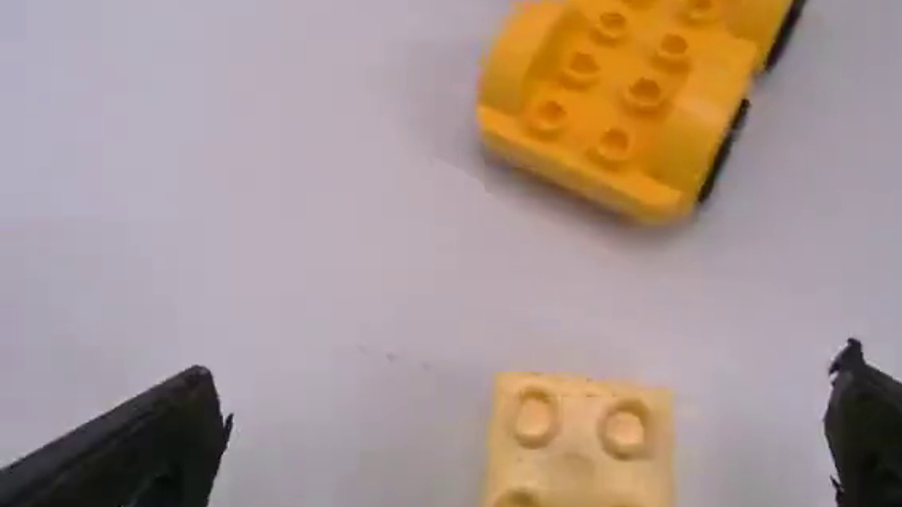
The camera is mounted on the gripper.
Q1. Give the lateral move that would center the gripper on the small yellow block at (577, 471).
A1. I'd say 0.8 centimeters right.

Q2. Find the depth of the small yellow block at (577, 471).
A2. Close to 10.3 centimeters.

Q3. What vertical correction in the tool frame aligns the tool tip with the small yellow block at (577, 471)?
A3. The small yellow block at (577, 471) is 1.7 centimeters down.

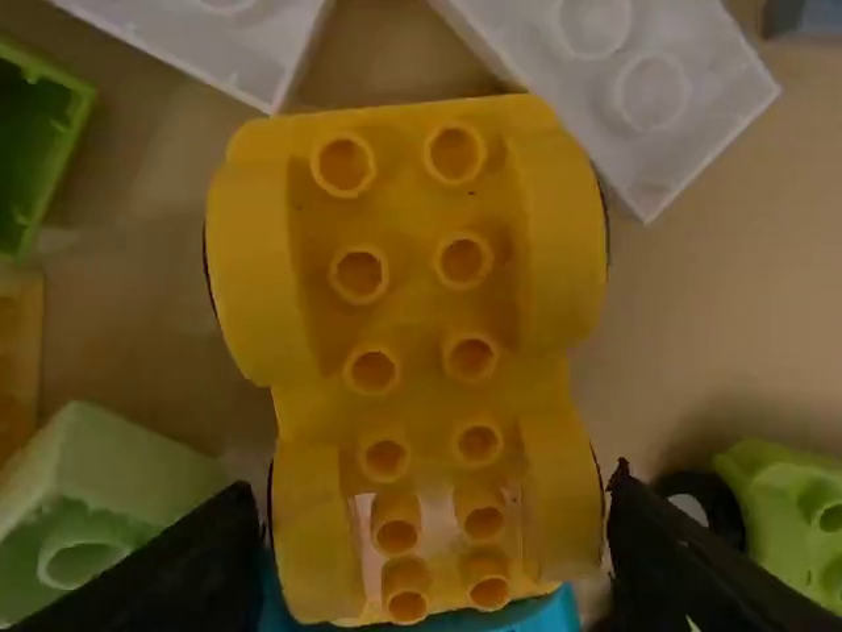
Q4. Give the lateral move that would center the gripper on the yellow wheeled chassis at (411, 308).
A4. I'd say 0.4 centimeters left.

Q5. Find the depth of the yellow wheeled chassis.
A5. Close to 8.1 centimeters.

Q6. What vertical correction in the tool frame aligns the tool tip with the yellow wheeled chassis?
A6. The yellow wheeled chassis is 3.9 centimeters up.

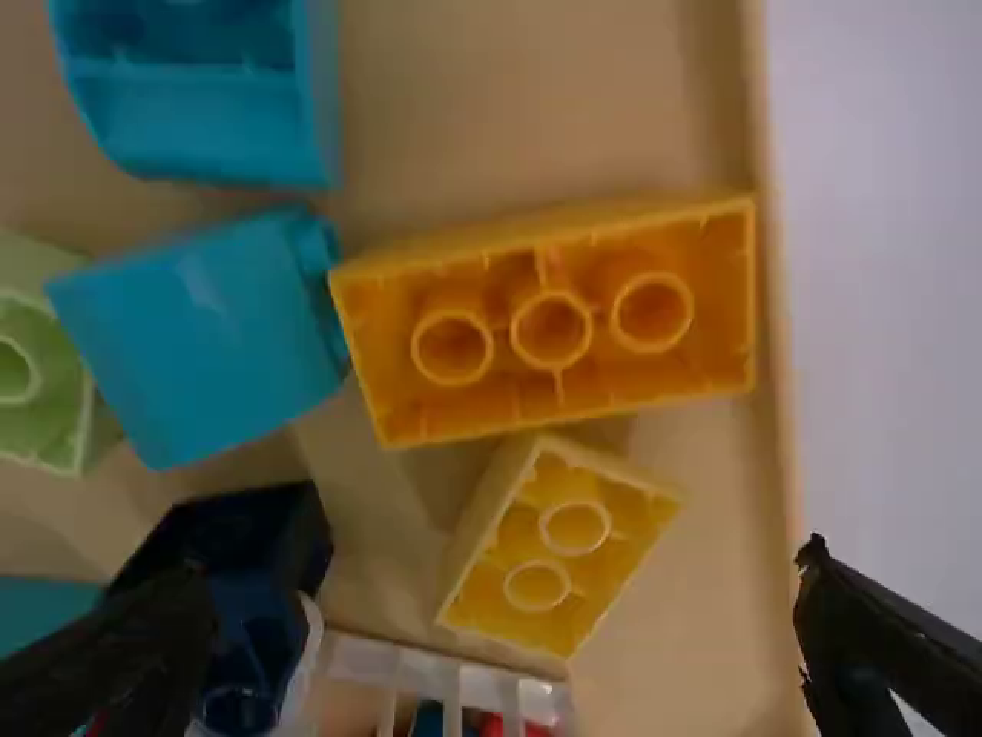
Q7. Give the lateral move that would center the gripper on the orange brick at (697, 294).
A7. I'd say 3.2 centimeters right.

Q8. Find the depth of the orange brick at (697, 294).
A8. Close to 10.0 centimeters.

Q9. What vertical correction in the tool frame aligns the tool tip with the orange brick at (697, 294)?
A9. The orange brick at (697, 294) is 4.1 centimeters up.

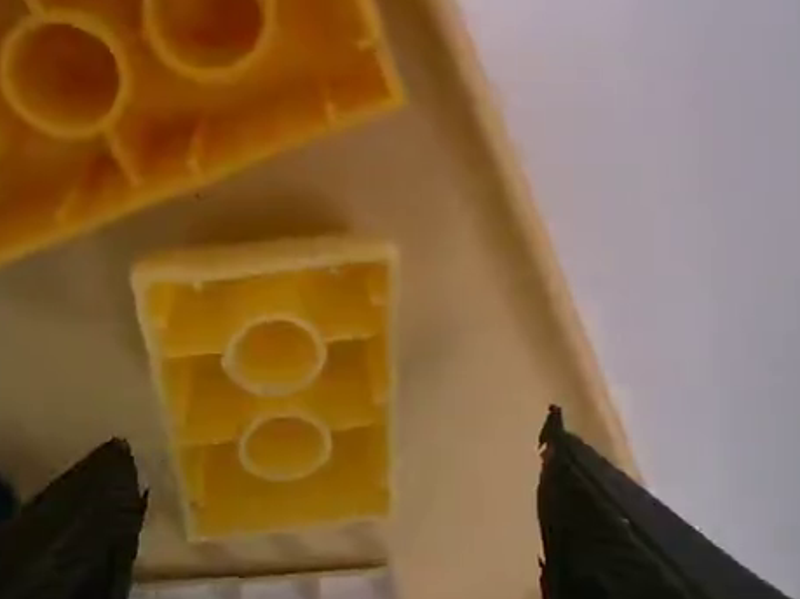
Q10. Give the lateral move that would center the gripper on the larger yellow brick at (65, 77).
A10. I'd say 3.1 centimeters left.

Q11. Find the depth of the small yellow block at (283, 396).
A11. Close to 9.3 centimeters.

Q12. What vertical correction in the tool frame aligns the tool tip with the larger yellow brick at (65, 77)?
A12. The larger yellow brick at (65, 77) is 5.4 centimeters up.

